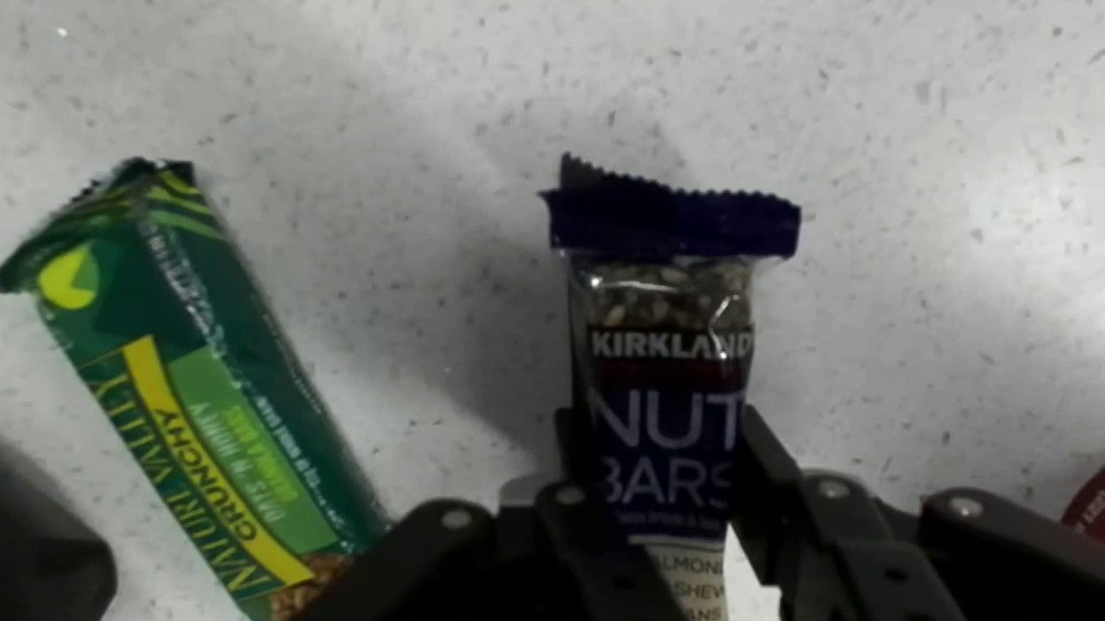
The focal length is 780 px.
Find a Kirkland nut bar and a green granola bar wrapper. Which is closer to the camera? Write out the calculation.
Kirkland nut bar: pixel (658, 243), depth ≈ 13.3 cm
Green granola bar wrapper: pixel (130, 273), depth ≈ 15.6 cm
Depths: 13.3 < 15.6
Closer: Kirkland nut bar
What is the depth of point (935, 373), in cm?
17.2
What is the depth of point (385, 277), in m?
0.176
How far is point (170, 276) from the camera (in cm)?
15.7
